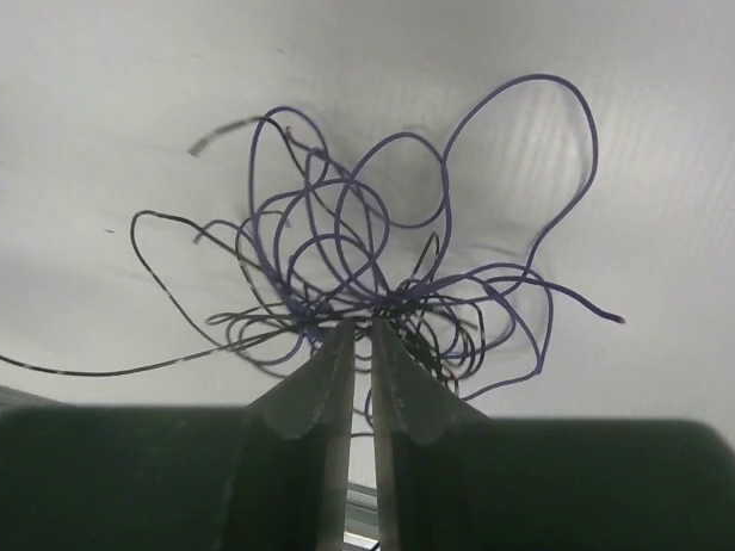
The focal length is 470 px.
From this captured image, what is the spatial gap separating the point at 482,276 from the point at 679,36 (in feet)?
0.39

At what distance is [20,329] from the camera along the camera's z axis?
0.916 feet

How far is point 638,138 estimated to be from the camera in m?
0.19

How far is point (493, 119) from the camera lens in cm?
19.6

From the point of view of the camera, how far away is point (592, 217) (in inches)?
7.87

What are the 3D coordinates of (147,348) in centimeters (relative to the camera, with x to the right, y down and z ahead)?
(-12.7, 4.2, 26.8)

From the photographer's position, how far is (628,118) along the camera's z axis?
0.18 meters

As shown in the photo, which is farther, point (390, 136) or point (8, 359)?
point (8, 359)

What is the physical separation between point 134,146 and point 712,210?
0.863ft

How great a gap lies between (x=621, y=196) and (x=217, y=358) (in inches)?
8.58

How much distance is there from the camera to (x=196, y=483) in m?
0.03

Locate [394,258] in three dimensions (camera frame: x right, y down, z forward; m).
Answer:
(0.013, -0.009, 0.224)

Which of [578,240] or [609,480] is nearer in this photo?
[609,480]

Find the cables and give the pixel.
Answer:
(375, 259)

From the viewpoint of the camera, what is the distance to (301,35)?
0.658 feet

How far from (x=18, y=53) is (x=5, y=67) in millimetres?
11

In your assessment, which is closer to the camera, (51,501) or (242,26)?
(51,501)

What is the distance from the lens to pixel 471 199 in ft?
0.68
